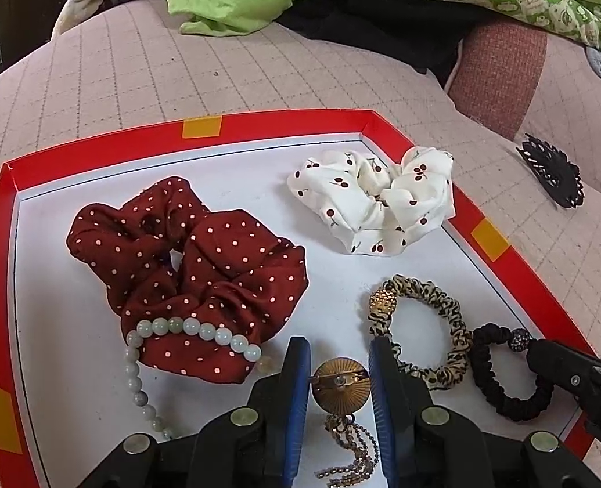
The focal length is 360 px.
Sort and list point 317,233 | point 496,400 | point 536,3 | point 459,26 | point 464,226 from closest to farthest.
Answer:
point 496,400 < point 317,233 < point 464,226 < point 536,3 < point 459,26

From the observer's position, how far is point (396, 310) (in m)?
0.172

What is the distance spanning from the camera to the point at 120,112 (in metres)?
0.244

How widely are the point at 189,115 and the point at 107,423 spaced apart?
0.733 feet

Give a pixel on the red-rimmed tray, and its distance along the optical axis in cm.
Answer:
(285, 120), 23.5 cm

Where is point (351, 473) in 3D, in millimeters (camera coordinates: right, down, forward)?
(18, 89, 116)

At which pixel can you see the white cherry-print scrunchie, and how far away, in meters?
[378,199], 0.177 meters

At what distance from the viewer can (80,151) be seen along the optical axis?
0.562ft

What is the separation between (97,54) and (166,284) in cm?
32.4

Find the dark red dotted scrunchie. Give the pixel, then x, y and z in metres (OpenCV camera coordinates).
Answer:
(193, 268), at (-0.042, 0.009, 0.135)

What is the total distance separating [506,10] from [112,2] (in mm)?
588

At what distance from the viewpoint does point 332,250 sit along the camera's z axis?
18.8 centimetres

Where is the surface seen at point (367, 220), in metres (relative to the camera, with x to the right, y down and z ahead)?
(0.033, -0.012, 0.174)

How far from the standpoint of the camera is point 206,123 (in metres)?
0.207

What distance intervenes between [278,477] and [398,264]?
0.149 m

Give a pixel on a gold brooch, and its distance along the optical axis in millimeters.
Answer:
[333,383], 123 millimeters

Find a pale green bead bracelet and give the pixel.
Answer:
[192, 326]

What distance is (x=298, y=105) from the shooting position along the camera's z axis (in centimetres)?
29.6

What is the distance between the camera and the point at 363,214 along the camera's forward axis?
0.169m

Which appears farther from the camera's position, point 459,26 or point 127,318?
point 459,26

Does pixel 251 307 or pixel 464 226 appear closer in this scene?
pixel 251 307

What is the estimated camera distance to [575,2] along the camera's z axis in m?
0.307
